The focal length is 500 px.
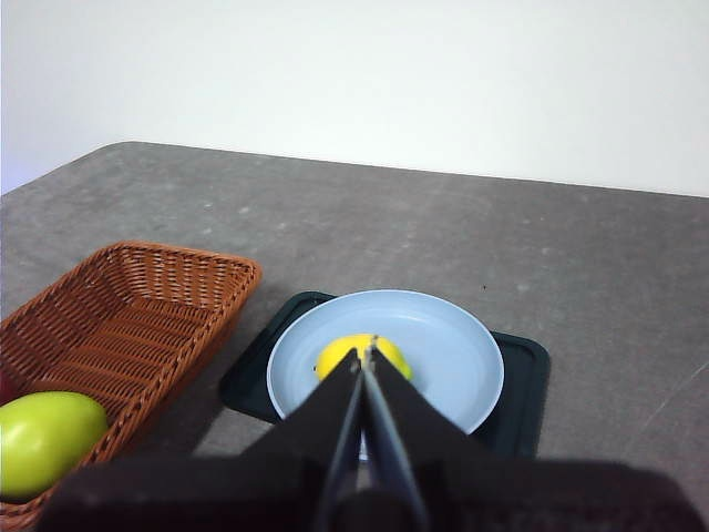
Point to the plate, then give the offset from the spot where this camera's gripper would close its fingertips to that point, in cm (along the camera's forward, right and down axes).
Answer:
[449, 355], offset (33.2, 7.7, 5.3)

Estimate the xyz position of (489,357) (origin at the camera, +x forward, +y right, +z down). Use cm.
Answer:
(43.1, 10.8, 8.0)

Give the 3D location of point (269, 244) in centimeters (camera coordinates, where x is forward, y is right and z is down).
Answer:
(65.6, -12.3, -2.6)

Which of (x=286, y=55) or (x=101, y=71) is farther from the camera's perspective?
(x=101, y=71)

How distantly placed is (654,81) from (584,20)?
4.65 inches

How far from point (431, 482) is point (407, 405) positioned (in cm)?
3.4

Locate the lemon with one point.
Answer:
(389, 355)

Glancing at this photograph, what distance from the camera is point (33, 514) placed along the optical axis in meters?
0.296

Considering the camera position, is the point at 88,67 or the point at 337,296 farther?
the point at 88,67

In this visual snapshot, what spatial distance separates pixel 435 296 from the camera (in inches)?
21.55

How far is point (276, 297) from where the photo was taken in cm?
56.1

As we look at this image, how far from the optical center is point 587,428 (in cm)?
39.7

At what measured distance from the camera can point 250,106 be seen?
871 mm

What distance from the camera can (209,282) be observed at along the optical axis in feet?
1.719

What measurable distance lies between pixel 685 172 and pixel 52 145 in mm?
1191

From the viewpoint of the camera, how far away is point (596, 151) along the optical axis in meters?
0.709

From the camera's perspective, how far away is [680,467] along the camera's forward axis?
1.198ft

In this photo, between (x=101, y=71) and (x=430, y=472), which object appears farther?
(x=101, y=71)

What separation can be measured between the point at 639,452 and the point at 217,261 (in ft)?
1.347
